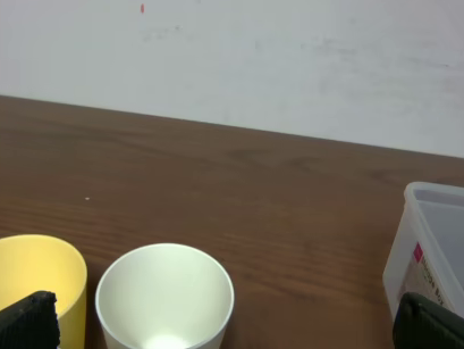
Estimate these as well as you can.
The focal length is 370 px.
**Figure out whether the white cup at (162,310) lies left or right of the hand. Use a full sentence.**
With the gripper as reference, the white cup at (162,310) sits to the left.

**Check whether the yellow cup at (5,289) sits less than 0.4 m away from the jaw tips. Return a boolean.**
true

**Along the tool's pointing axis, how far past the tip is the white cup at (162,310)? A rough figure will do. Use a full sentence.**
The approach depth from the fingertips to the white cup at (162,310) is about 12 cm.

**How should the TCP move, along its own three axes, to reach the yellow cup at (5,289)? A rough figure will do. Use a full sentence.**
In the end effector's own frame, reaching the yellow cup at (5,289) takes a move of 14 cm to the left, 9 cm down and 11 cm forward.

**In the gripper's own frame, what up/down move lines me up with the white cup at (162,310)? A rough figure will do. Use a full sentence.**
The TCP, moving up or down in gripper coordinates to center on the white cup at (162,310), needs to go 12 cm down.

